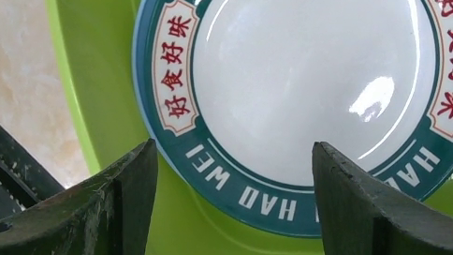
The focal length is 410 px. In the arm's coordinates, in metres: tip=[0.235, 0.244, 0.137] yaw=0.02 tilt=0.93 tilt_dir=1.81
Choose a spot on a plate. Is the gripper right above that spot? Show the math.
Plate: at (315, 30)
Where the gripper would land: (285, 133)
Gap right in the picture ≈ 0.019 m
Gap up in the picture ≈ 0.063 m
Picture right, in the arm's axes = (cos(yaw), sin(yaw)) = (cos(0.02), sin(0.02)) = (1.000, 0.020)
Picture up, in the arm's axes = (-sin(yaw), cos(yaw)) = (-0.020, 1.000)
Move = gap right × picture right + gap up × picture up = 0.019 × (1.000, 0.020) + 0.063 × (-0.020, 1.000) = (0.018, 0.063) m
New position = tip + move = (0.235, 0.244) + (0.018, 0.063) = (0.253, 0.307) m
Length of the move = √(0.018² + 0.063²) = 0.066 m
Lined up (within 0.02 m)? 0.066 ≥ 0.02, so no
